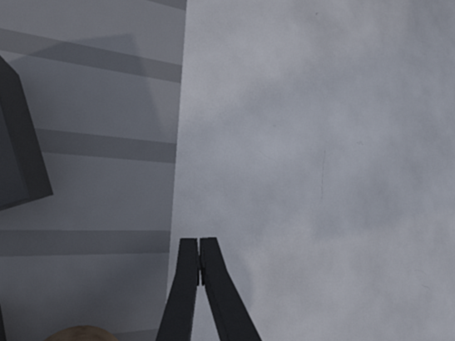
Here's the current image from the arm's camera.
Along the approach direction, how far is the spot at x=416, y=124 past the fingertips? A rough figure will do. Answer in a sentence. Along the gripper's pointing direction, the spot at x=416, y=124 lies ahead of the fingertips by 11 centimeters.
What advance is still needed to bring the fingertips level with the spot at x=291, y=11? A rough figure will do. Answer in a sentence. Moving straight along its axis, the tool tip reaches the level of the spot at x=291, y=11 after 13 centimeters.
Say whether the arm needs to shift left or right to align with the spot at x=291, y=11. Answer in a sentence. To grasp the spot at x=291, y=11, the jaws have to slide right.
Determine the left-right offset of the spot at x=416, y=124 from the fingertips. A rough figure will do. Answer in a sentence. The lateral shift required before the jaws line up with the spot at x=416, y=124 is 21 centimeters to the right.
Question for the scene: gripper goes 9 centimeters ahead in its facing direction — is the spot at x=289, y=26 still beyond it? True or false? True.
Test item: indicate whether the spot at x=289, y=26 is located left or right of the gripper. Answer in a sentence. Aligning the TCP with the spot at x=289, y=26 requires a shift to the right.
